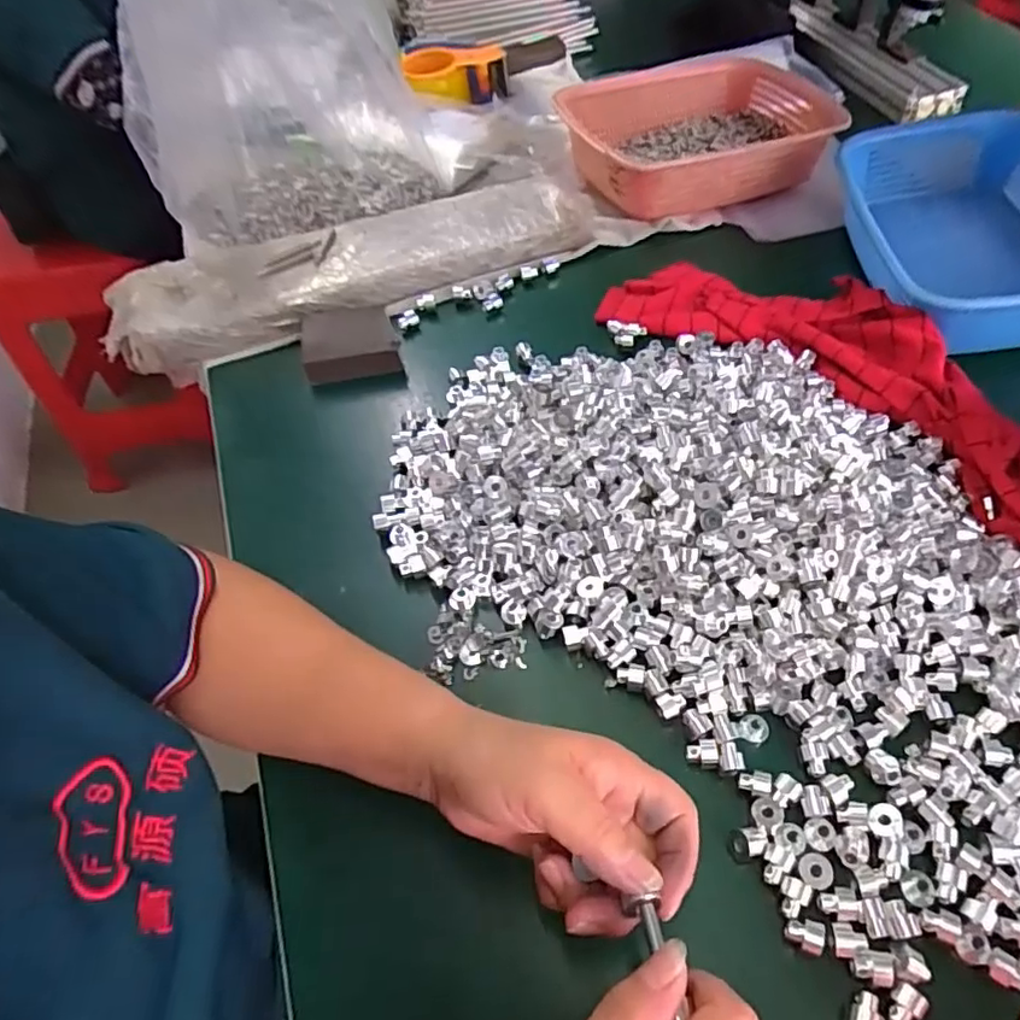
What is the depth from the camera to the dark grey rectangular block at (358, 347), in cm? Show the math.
Edges: (300, 347), (399, 347)
Real size across the line of sight: about 9.0 cm
Size in pixels = 399 - 300 = 99 px
Focal length: about 670 px
Depth = focal length * real size / size in pixels = 670 * 9.0 / 99 = 60.9 cm
